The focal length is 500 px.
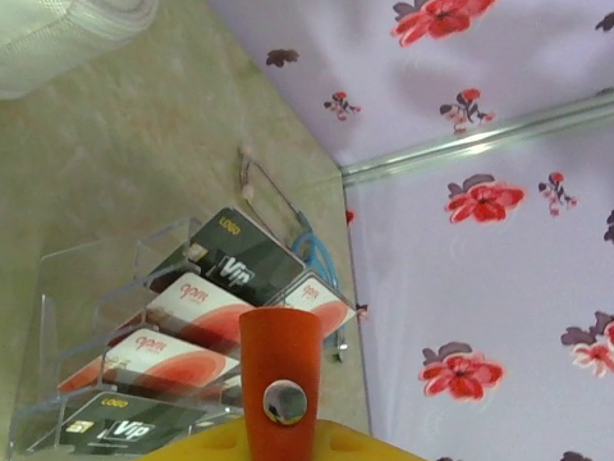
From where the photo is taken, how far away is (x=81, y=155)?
0.307 m

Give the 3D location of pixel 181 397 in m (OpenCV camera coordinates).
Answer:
(-0.071, 0.094, 0.276)

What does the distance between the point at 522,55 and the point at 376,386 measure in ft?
1.710

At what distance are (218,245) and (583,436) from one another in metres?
0.652

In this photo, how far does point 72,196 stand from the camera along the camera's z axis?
293mm

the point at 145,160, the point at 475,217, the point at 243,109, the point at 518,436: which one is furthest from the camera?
the point at 475,217

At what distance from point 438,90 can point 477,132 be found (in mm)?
144

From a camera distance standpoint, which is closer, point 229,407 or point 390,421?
point 229,407

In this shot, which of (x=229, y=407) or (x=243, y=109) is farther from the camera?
(x=243, y=109)

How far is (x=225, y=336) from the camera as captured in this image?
278mm

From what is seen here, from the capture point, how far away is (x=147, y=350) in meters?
0.231

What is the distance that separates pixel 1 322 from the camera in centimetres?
23.0

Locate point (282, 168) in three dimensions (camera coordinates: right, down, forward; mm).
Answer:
(-32, -76, 627)

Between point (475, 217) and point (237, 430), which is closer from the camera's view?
point (237, 430)

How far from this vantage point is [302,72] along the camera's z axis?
67.9 centimetres

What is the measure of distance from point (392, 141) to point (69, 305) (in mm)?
674

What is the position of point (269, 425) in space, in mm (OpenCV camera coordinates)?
(-5, 28, 70)

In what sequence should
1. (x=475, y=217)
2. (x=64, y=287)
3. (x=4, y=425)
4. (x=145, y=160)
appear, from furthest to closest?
(x=475, y=217), (x=145, y=160), (x=64, y=287), (x=4, y=425)

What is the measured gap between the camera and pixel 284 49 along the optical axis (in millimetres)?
637

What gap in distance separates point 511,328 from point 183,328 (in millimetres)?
626

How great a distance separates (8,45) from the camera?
21.3cm

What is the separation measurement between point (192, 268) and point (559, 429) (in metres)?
0.657

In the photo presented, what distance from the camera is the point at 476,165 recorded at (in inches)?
33.67
